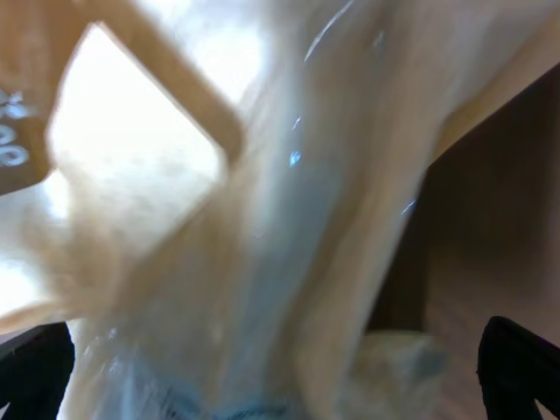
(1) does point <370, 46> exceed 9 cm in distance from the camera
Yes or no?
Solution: Yes
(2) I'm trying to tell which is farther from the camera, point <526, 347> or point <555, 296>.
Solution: Looks like point <555, 296>.
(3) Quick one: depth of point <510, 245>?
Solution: Depth: 13.8 cm.
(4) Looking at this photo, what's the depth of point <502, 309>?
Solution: Looks like 14.0 cm.
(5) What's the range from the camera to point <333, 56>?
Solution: The camera is 12.3 cm from point <333, 56>.
